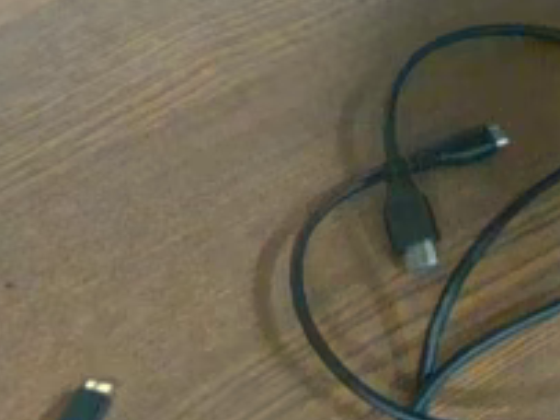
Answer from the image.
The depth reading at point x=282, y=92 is 45.8 centimetres.
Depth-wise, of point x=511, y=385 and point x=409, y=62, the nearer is point x=511, y=385.
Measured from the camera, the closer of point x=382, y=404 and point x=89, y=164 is point x=382, y=404.
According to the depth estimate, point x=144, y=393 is 37.1 centimetres from the camera.
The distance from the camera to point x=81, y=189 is 42.6 centimetres.
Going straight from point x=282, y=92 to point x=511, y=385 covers 18.2 centimetres.
